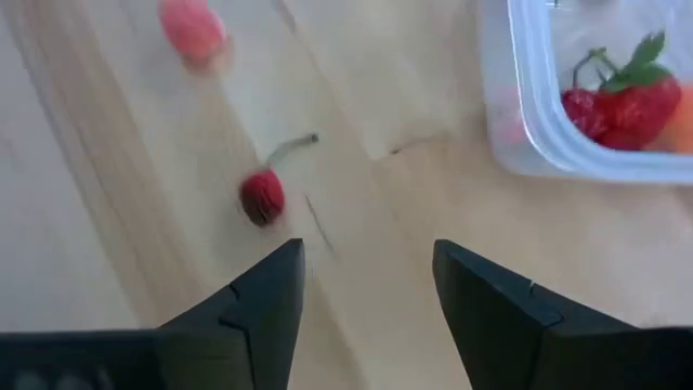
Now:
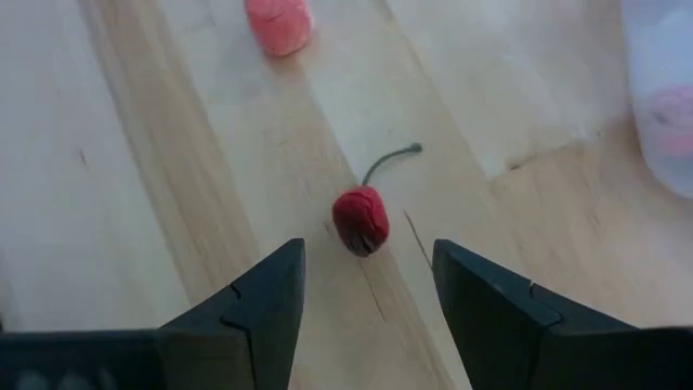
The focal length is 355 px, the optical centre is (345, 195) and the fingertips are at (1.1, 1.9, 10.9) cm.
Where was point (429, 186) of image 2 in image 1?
[323, 168]
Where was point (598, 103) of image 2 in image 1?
[461, 100]
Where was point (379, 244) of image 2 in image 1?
[275, 216]
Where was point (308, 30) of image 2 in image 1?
[219, 40]
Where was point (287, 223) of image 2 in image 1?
[201, 203]
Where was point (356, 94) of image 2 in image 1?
[262, 92]
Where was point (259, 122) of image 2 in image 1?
[176, 116]
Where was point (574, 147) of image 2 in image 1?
[441, 136]
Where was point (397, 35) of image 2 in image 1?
[299, 43]
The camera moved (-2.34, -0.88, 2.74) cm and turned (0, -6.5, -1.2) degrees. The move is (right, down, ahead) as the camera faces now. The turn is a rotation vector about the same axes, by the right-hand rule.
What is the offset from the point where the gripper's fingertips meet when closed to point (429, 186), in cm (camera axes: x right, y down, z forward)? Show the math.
Match in image 1: (323, 168)
Lens distortion: small
With the camera's turn undone = (323, 168) rotated by (0, 6.5, 1.2) degrees = (364, 168)
Shift in x = 364 - 429 = -65 px
Pixels from centre = 364 - 345 = 19 px
Depth = (focal length * move right - pixels from centre * move ahead) / shift = (355 * (-2.34) - 19 * 2.74) / (-65) = (-830.7 - 52.06) / (-65) = -882.76 / (-65) = 13.6 cm
Right of the camera = (x - centre x) * depth / focal length = (429 - 345) * 13.6 / 355 = 3.2 cm
Down from the camera = (y - centre y) * depth / focal length = (186 - 195) * 13.6 / 355 = -0.3 cm
From the fingertips = (right, down, depth) - fingertips = (3.2, -0.3, 13.6) - (1.1, 1.9, 10.9) = (2.1, -2.2, 2.7) cm
Would the fingertips close on that exact spot? no
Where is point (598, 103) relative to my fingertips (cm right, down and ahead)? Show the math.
Match in image 1: (461, 100)
Lens distortion: small
With the camera's turn undone = (461, 100) rotated by (0, 6.5, 1.2) degrees = (510, 99)
Shift in x = 510 - 598 = -88 px
Pixels from centre = 510 - 345 = 165 px
Depth = (focal length * move right - pixels from centre * move ahead) / shift = (355 * (-2.34) - 165 * 2.74) / (-88) = (-830.7 - 452.1) / (-88) = -1282.8 / (-88) = 14.6 cm
Right of the camera ~ 10.6 cm
Down from the camera ~ -3.8 cm
From the fingertips = (right, down, depth) - fingertips = (10.6, -3.8, 14.6) - (1.1, 1.9, 10.9) = (9.5, -5.7, 3.7) cm
Would the fingertips close on that exact spot? no
